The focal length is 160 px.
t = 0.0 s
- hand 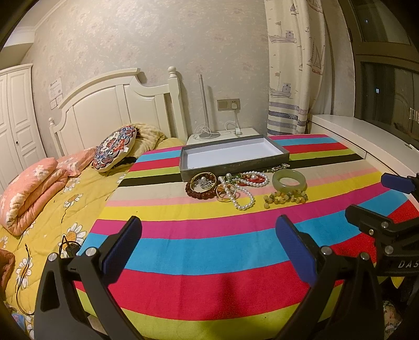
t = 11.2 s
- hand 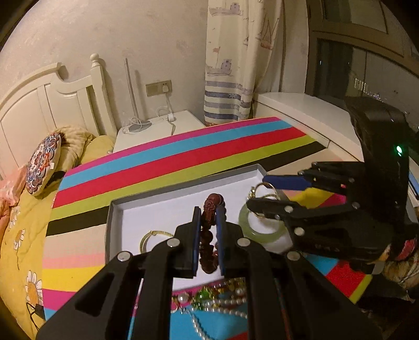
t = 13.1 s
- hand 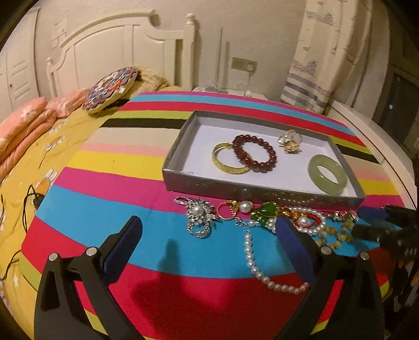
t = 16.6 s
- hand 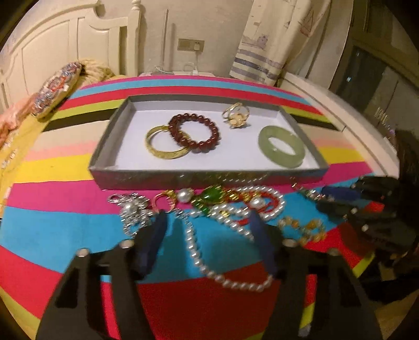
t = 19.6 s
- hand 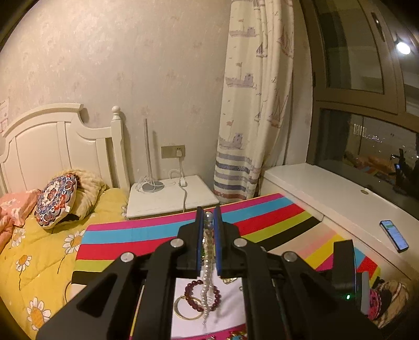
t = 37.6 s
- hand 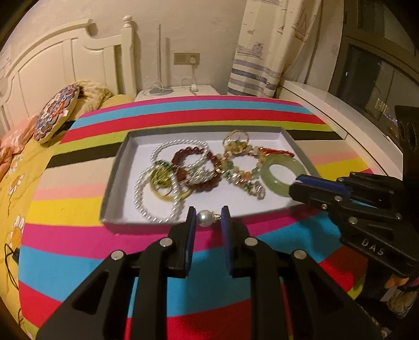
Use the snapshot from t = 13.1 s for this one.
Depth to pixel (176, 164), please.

20.9cm.

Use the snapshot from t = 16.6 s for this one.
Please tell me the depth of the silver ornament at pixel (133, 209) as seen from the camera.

12.9cm.

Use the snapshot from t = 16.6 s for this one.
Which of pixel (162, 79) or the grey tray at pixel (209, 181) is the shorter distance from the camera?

The grey tray at pixel (209, 181).

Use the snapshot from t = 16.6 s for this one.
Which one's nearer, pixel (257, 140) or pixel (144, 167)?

Pixel (144, 167).

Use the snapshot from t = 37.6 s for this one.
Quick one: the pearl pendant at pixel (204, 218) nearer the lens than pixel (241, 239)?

Nope.

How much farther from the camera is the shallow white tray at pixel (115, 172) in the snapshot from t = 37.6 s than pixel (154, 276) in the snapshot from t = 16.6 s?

8.3cm.

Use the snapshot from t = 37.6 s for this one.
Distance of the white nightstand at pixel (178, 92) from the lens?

87.8cm.

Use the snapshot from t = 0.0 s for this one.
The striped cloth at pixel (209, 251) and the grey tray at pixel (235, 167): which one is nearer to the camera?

The striped cloth.

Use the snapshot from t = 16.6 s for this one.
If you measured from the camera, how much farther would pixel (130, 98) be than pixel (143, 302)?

14.4cm.

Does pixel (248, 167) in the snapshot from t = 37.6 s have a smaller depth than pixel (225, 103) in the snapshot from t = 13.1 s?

Yep.

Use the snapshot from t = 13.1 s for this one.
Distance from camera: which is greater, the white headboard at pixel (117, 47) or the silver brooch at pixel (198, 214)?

The white headboard.

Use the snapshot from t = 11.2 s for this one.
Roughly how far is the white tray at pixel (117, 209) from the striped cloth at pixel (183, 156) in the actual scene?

20.3cm.

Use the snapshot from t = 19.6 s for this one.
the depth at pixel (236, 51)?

78.1cm.

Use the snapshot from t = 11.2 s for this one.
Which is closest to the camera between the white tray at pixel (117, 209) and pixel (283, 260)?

Pixel (283, 260).

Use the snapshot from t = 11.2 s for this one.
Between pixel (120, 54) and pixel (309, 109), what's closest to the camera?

Pixel (309, 109).

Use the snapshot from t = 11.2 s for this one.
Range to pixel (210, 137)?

46.8cm.

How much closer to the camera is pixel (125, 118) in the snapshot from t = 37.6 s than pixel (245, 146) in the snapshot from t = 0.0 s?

18.8cm.

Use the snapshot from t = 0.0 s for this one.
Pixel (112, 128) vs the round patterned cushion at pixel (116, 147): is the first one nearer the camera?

Nope.

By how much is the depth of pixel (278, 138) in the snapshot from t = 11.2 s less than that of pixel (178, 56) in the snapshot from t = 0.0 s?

51.4cm.

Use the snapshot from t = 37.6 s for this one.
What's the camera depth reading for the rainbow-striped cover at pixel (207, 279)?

13.4cm.

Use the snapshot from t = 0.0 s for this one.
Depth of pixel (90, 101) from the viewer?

104.1cm.

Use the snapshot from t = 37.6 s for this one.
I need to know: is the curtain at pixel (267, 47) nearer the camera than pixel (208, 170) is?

Nope.

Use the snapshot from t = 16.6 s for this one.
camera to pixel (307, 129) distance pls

31.9cm.

